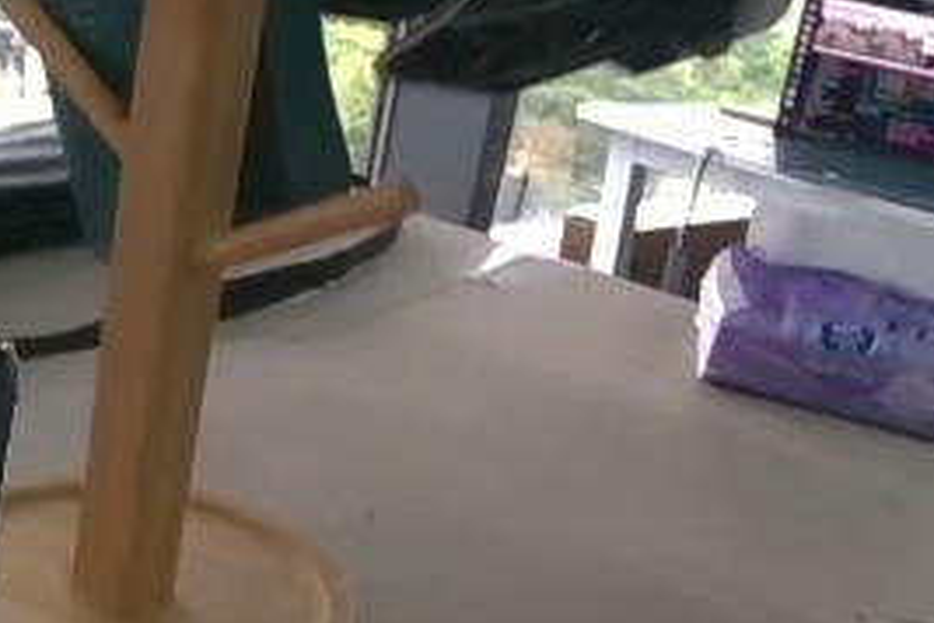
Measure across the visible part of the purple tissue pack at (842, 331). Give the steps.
Real span: about 6.6 cm
Endpoints: (822, 408), (857, 277)
Apparent span = sqrt((857 - 822)^2 + (408 - 277)^2) = 136 px
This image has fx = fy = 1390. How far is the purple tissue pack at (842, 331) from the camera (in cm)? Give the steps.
Distance from the camera = focal length * real span / apparent span = 1390 * 6.6 / 136 = 67.5 cm
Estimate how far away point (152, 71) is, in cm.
30.1
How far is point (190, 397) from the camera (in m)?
0.330
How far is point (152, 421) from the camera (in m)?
0.327
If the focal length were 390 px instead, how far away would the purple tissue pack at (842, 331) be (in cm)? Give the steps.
Distance from the camera = focal length * real span / apparent span = 390 * 6.6 / 136 = 18.9 cm
